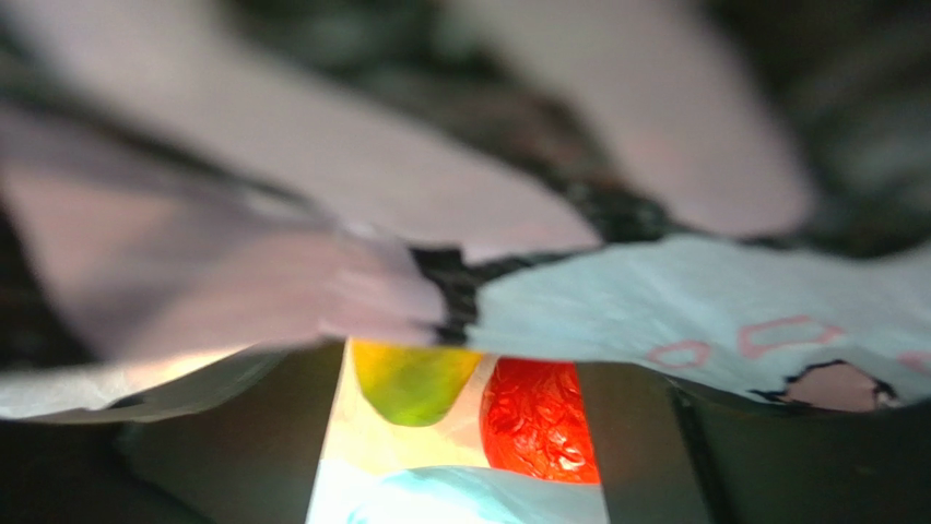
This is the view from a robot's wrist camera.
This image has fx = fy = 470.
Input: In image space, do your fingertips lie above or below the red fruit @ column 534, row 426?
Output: above
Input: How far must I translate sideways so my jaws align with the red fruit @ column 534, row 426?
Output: 28 mm to the right
